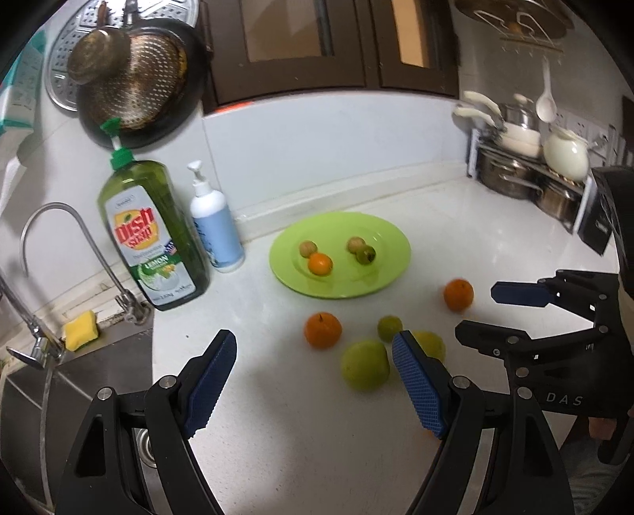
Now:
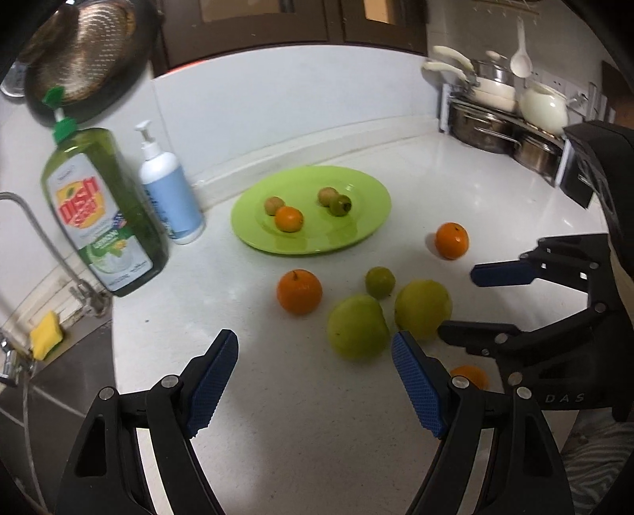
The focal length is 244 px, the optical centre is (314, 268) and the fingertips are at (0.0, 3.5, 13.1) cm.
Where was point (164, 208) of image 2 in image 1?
[210, 240]
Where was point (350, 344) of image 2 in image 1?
[357, 376]
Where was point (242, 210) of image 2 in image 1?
[279, 250]
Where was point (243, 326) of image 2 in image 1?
[273, 352]
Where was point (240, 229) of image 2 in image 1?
[276, 268]
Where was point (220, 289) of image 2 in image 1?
[255, 318]
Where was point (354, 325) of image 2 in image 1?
[363, 362]
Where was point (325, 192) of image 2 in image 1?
[354, 241]
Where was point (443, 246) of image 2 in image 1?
[450, 300]
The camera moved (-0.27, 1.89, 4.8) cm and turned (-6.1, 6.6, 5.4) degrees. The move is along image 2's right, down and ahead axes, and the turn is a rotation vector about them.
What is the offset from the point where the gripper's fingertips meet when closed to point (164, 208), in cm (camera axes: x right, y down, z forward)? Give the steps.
Same point in image 1: (210, 240)
Lens distortion: too large to triangulate
Depth ≈ 27.2 cm
Right of the camera ≈ -19.8 cm
Down from the camera ≈ -8.0 cm
Offset = (right, down, depth) − fingertips = (-19.8, -8.0, 27.2) − (0.0, 3.5, 13.1) = (-19.8, -11.5, 14.1) cm
Between the fingers? no
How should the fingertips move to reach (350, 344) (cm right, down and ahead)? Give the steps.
Same point in image 1: (357, 376)
Lens distortion: too large to triangulate
Depth ≈ 16.2 cm
Right of the camera ≈ 2.5 cm
Down from the camera ≈ 5.2 cm
Offset = (right, down, depth) − fingertips = (2.5, 5.2, 16.2) − (0.0, 3.5, 13.1) = (2.5, 1.7, 3.1) cm
Between the fingers? no
